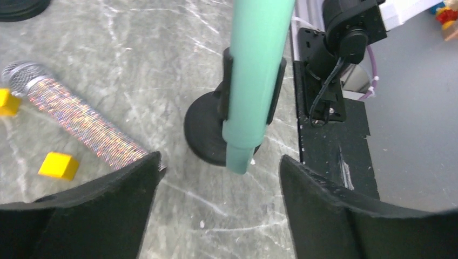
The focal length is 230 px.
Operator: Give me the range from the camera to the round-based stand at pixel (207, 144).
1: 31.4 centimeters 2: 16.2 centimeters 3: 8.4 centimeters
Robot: 1
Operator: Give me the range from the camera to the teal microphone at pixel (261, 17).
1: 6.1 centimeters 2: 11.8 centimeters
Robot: 2
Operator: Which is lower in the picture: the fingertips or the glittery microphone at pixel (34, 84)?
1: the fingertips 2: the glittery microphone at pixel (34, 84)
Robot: 1
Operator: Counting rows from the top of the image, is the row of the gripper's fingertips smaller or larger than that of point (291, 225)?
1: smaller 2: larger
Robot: 1
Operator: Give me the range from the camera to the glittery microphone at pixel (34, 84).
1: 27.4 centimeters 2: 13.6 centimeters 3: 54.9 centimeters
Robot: 1
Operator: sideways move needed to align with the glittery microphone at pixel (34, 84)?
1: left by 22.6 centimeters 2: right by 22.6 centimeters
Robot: 1
